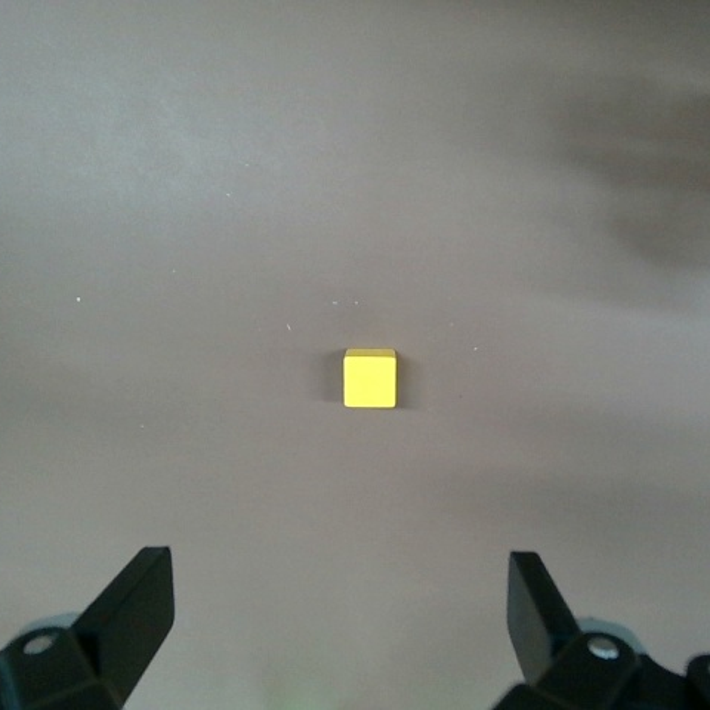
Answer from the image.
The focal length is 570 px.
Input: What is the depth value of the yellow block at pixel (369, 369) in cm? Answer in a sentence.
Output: In camera coordinates, the yellow block at pixel (369, 369) has a depth of 54.6 cm.
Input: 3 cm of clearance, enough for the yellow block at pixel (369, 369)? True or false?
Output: false
